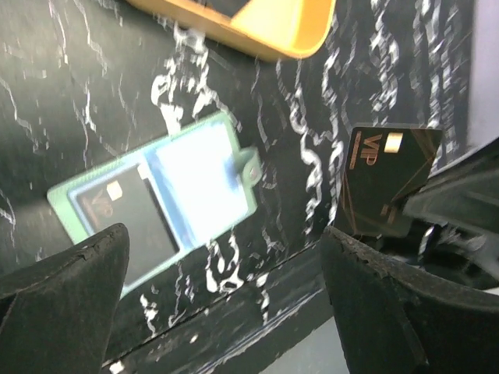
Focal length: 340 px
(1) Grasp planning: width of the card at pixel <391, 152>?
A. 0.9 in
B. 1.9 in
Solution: B
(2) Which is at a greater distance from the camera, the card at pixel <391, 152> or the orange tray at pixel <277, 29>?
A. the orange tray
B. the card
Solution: A
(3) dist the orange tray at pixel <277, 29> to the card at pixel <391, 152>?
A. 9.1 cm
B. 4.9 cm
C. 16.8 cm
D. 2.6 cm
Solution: C
